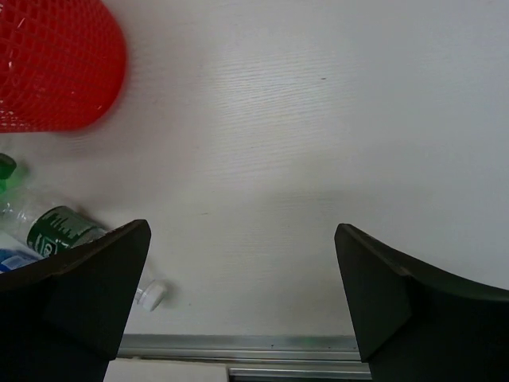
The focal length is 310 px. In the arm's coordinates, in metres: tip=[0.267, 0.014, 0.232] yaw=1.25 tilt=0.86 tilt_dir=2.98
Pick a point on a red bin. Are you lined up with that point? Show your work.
Red bin: pixel (64, 55)
Spot straight below the gripper: (283, 202)
Error right in the image ~ -0.189 m
Error up in the image ~ 0.137 m
Image right, in the arm's axes = (cos(yaw), sin(yaw)) = (cos(1.25), sin(1.25)) = (0.315, 0.949)
Image up, in the arm's axes = (-sin(yaw), cos(yaw)) = (-0.949, 0.315)
Move = error right * image right + error up * image up = -0.189 * (0.315, 0.949) + 0.137 * (-0.949, 0.315) = (-0.190, -0.136) m
New position = tip + move = (0.267, 0.014) + (-0.190, -0.136) = (0.077, -0.122) m
Distance to move = sqrt((-0.190)**2 + (-0.136)**2) = 0.234 m
Lined up (within 0.02 m)? 0.234 >= 0.02, so no
